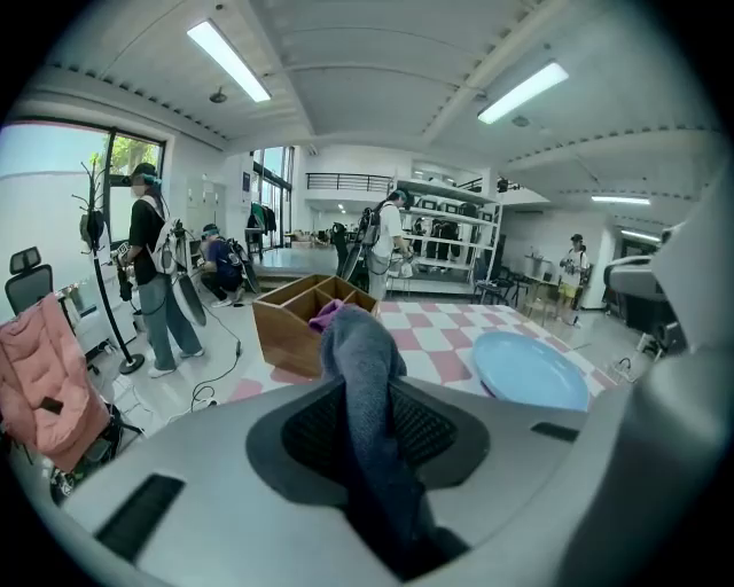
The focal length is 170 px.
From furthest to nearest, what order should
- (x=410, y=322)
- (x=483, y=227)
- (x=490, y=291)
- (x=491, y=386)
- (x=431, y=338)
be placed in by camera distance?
(x=483, y=227)
(x=490, y=291)
(x=410, y=322)
(x=431, y=338)
(x=491, y=386)

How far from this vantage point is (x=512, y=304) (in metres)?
2.856

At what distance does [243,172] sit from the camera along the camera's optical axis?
300.1 cm

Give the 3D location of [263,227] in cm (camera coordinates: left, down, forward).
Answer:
(266.9, -168.5, 397.0)

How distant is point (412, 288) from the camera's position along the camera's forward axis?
2954mm

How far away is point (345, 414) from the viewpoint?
83mm

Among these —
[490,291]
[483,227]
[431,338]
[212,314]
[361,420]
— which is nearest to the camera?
[361,420]

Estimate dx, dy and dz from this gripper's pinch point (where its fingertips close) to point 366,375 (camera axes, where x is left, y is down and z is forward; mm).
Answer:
(8, -8, -21)

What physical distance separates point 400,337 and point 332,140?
11.348 feet

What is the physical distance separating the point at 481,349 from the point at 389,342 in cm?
31.5

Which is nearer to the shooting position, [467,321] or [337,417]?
[337,417]

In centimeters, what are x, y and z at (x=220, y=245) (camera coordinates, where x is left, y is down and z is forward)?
(187.3, -59.8, 181.1)

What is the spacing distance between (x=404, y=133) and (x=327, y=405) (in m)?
3.690

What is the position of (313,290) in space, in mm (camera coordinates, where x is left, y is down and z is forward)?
(93, -2, 302)

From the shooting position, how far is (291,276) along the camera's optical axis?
9.429 ft

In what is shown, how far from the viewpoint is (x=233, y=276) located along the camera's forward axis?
2008mm

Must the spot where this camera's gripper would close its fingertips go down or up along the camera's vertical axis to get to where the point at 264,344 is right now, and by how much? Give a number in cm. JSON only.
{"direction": "down", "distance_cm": 3.1}

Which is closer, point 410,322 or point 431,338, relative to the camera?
point 431,338

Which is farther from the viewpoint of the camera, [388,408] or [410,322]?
[410,322]

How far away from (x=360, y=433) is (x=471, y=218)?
3.219 meters

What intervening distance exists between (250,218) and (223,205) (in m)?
1.602

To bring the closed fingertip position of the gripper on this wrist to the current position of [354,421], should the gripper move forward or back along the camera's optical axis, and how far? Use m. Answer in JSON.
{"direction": "back", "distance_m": 0.029}

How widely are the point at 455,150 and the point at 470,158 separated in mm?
344

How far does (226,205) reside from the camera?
7.657ft

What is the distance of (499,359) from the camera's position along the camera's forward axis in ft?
0.971

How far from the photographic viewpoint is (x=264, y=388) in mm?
216

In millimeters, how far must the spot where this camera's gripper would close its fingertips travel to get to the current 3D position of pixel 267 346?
217
